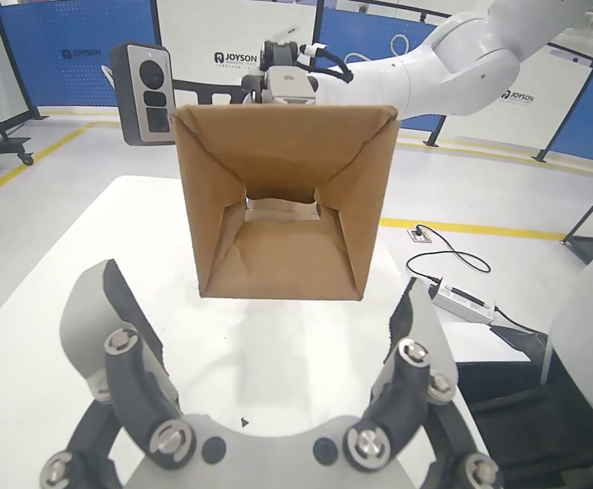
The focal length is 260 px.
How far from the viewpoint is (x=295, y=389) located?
28.5 cm

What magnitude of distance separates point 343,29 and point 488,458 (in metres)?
3.08

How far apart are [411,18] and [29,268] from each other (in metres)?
3.50

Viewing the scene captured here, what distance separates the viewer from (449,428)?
0.224 feet

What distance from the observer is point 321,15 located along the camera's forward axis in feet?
7.66

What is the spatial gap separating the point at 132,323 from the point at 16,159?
2.88 m

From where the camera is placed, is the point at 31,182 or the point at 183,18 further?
the point at 183,18

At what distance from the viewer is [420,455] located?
0.832 feet

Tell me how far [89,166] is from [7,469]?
2289mm

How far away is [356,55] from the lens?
245.6 cm

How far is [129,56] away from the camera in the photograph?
0.17 meters

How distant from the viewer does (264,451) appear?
5.3cm

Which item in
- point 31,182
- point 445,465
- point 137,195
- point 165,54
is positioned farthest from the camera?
point 31,182

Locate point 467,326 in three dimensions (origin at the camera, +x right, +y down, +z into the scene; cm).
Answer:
(47.6, 22.8, 73.8)

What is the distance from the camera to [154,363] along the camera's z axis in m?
0.07

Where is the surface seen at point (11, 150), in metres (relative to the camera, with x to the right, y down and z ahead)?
(-2.123, -0.726, 1.692)

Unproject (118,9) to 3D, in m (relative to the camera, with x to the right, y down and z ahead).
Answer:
(-1.545, -2.079, 2.140)

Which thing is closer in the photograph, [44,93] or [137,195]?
[137,195]

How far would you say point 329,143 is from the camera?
10.1 cm

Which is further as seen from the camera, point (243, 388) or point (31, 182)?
point (31, 182)

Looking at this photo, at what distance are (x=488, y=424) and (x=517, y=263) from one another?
4.601ft

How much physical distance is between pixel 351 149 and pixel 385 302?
362mm

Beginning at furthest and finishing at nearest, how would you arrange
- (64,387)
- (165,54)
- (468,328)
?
(468,328) → (64,387) → (165,54)
